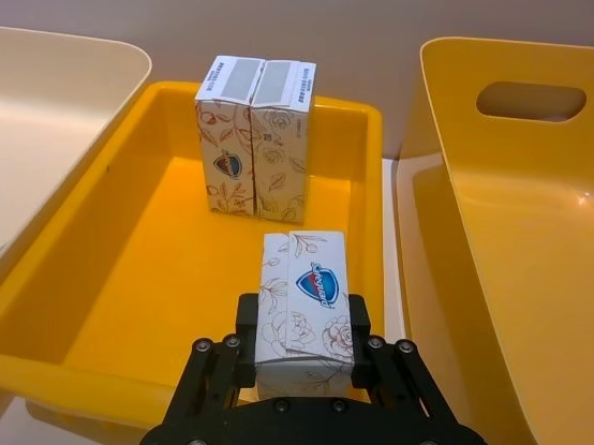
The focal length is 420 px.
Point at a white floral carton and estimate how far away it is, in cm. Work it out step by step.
Pixel: (302, 353)
Edges: (258, 315), (348, 313)
Apparent span = √((348 − 258)² + (315 − 313)²) = 90 px
Actual span ≈ 3.3 cm
Depth = focal length × actual span / apparent span = 420 × 3.3 / 90 = 15.4 cm
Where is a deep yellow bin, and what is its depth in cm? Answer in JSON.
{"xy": [134, 272], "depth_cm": 28.8}
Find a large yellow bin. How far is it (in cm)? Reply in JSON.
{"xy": [507, 172], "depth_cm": 36.5}
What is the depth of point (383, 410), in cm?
12.0
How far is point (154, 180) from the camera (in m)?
0.339
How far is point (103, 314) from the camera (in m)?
0.265
